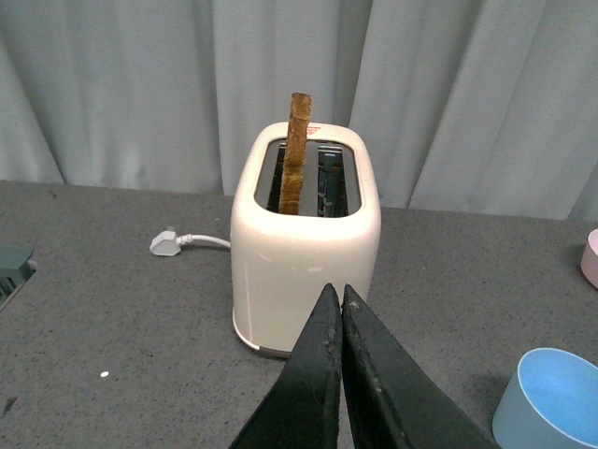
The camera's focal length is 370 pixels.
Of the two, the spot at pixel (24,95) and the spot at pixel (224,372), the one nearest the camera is the spot at pixel (224,372).
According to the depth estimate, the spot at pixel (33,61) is 52 centimetres from the camera.
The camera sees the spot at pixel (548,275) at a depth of 50 centimetres.
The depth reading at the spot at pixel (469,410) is 34 centimetres.
